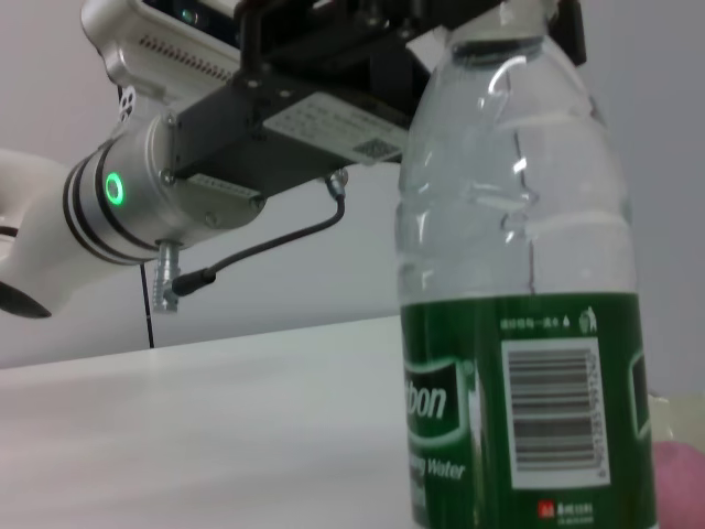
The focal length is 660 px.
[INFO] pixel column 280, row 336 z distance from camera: 71 cm
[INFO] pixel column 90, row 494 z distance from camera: 43 cm
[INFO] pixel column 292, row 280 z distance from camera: 76 cm
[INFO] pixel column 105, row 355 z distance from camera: 72 cm
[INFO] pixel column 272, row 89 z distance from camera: 19 cm
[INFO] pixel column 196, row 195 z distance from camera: 26 cm
